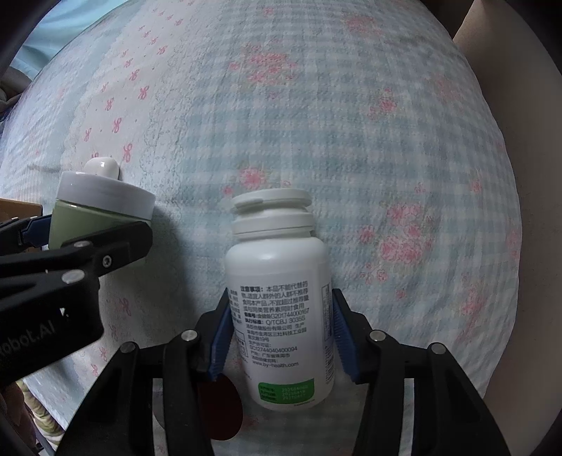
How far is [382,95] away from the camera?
0.403 ft

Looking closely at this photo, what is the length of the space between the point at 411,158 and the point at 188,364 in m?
0.172

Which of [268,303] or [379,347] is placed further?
[268,303]

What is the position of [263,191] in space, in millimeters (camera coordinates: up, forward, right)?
(23, 100, -9)

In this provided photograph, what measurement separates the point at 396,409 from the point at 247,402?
0.126m

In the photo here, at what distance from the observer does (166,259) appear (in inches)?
5.14

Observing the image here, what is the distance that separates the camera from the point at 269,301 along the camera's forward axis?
0.305 feet

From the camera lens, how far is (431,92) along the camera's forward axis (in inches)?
4.77

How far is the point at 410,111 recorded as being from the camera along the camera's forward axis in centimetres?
12.2

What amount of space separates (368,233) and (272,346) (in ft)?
0.278

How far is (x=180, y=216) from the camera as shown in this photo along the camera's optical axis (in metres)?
0.130

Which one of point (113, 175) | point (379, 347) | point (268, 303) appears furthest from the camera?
point (113, 175)

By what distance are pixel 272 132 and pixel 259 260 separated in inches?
3.37

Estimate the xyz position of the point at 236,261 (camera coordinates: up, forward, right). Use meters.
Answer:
(-0.010, 0.099, -0.021)

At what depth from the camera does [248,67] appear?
0.416 feet

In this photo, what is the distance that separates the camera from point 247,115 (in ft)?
0.418

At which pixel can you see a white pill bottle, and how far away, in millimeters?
[277,308], 93 millimeters

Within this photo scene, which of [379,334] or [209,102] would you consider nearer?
[379,334]
